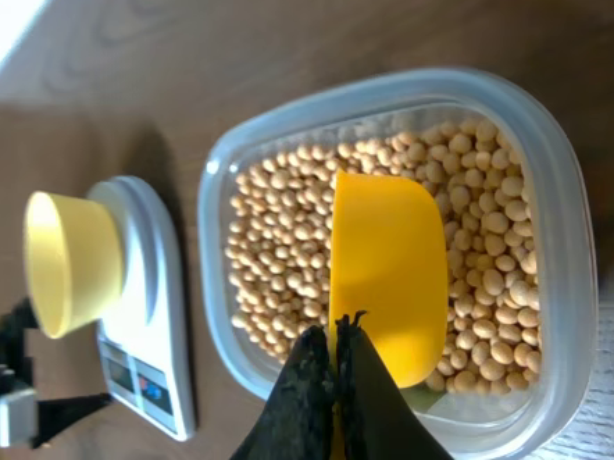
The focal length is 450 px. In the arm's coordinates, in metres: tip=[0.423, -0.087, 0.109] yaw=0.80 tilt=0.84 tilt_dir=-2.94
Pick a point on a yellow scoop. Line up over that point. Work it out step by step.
Yellow scoop: pixel (391, 266)
Where the gripper would land: (471, 314)
Gap right in the picture ~ 0.002 m
Gap up in the picture ~ 0.021 m
Picture right, in the arm's axes = (cos(yaw), sin(yaw)) = (cos(0.80), sin(0.80)) = (0.697, 0.717)
Picture up, in the arm's axes = (-sin(yaw), cos(yaw)) = (-0.717, 0.697)
Move = gap right * picture right + gap up * picture up = 0.002 * (0.697, 0.717) + 0.021 * (-0.717, 0.697) = (-0.014, 0.016) m
New position = tip + move = (0.423, -0.087) + (-0.014, 0.016) = (0.409, -0.071) m
Length of the move = sqrt((-0.014)**2 + 0.016**2) = 0.021 m
Lined up before moving (within 0.02 m)? 0.021 >= 0.02, so no
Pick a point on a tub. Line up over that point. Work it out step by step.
Tub: pixel (567, 238)
Where the gripper would land: (471, 314)
Gap right in the picture ~ 0.035 m
Gap up in the picture ~ 0.028 m
Picture right, in the arm's axes = (cos(yaw), sin(yaw)) = (cos(0.80), sin(0.80)) = (0.697, 0.717)
Picture up, in the arm's axes = (-sin(yaw), cos(yaw)) = (-0.717, 0.697)
Move = gap right * picture right + gap up * picture up = 0.035 * (0.697, 0.717) + 0.028 * (-0.717, 0.697) = (0.004, 0.045) m
New position = tip + move = (0.423, -0.087) + (0.004, 0.045) = (0.427, -0.042) m
Length of the move = sqrt(0.004**2 + 0.045**2) = 0.045 m
Lined up before moving (within 0.02 m)? 0.045 >= 0.02, so no
